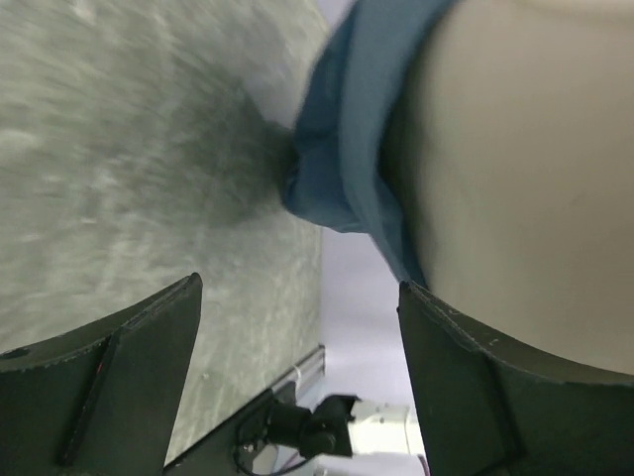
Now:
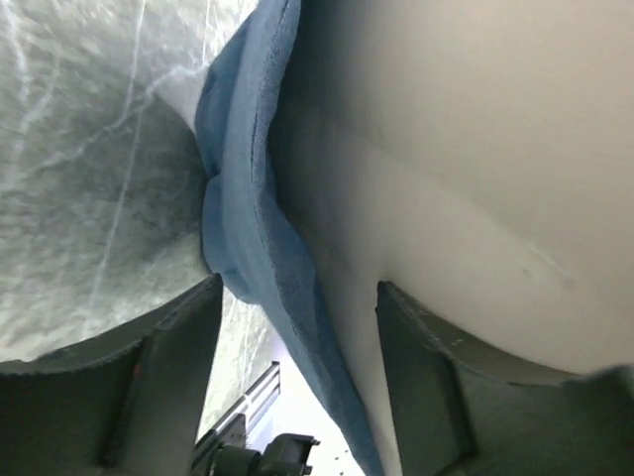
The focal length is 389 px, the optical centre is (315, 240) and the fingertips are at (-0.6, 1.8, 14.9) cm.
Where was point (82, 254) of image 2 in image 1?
[191, 213]
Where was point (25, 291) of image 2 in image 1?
[158, 233]
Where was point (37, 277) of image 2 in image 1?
[165, 224]
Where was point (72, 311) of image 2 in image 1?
[183, 256]
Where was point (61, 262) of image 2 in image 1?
[179, 216]
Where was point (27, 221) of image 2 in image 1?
[162, 182]
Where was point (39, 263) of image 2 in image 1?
[166, 214]
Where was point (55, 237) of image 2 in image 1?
[177, 197]
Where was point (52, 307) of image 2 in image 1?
[172, 249]
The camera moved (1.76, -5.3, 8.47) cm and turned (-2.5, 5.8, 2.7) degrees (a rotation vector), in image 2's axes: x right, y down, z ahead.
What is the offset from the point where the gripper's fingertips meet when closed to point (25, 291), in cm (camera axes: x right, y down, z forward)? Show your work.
In image 1: (158, 233)
Lens distortion: small
Corrected for the turn = (158, 233) rotated by (2.5, -5.8, -2.7) degrees = (109, 224)
Shift in x = 109 - 25 = 84 px
Pixels from centre = 109 - 315 = -206 px
Depth = (focal length * move right - pixels from centre * move ahead) / shift = (389 * 1.76 - (-206) * 8.47) / 84 = (684.64 - (-1744.82)) / 84 = 2429.46 / 84 = 28.9 cm
Right of the camera ≈ -21.9 cm
Down from the camera ≈ 3.8 cm
Offset = (right, down, depth) - fingertips = (-21.9, 3.8, 28.9) - (-0.6, 1.8, 14.9) = (-21.3, 2.0, 14.0) cm
Between the fingers? no
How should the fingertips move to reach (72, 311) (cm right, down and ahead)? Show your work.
In image 1: (183, 256)
Lens distortion: small
Corrected for the turn = (183, 256) rotated by (2.5, -5.8, -2.7) degrees = (138, 247)
Shift in x = 138 - 72 = 66 px
Pixels from centre = 138 - 315 = -177 px
Depth = (focal length * move right - pixels from centre * move ahead) / shift = (389 * 1.76 - (-177) * 8.47) / 66 = (684.64 - (-1499.19)) / 66 = 2183.83 / 66 = 33.1 cm
Right of the camera ≈ -21.0 cm
Down from the camera ≈ 6.1 cm
Offset = (right, down, depth) - fingertips = (-21.0, 6.1, 33.1) - (-0.6, 1.8, 14.9) = (-20.4, 4.3, 18.2) cm
Between the fingers? no
